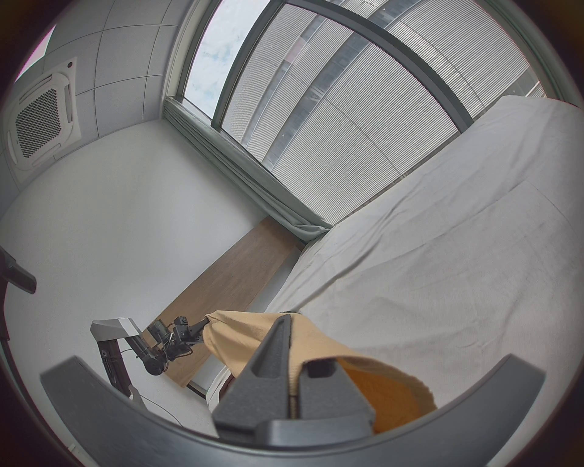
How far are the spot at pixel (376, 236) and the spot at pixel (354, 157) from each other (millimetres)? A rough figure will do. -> My estimate is 677 mm.
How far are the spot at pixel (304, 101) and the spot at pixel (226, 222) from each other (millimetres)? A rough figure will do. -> My estimate is 1156 mm.
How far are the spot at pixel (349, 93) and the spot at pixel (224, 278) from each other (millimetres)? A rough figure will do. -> My estimate is 1524 mm.
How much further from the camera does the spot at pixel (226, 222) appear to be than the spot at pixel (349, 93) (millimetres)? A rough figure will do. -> Depth difference is 512 mm.
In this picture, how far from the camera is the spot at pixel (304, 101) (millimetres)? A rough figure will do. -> About 948 mm from the camera.
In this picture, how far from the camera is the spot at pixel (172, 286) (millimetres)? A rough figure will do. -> That's 848 mm.
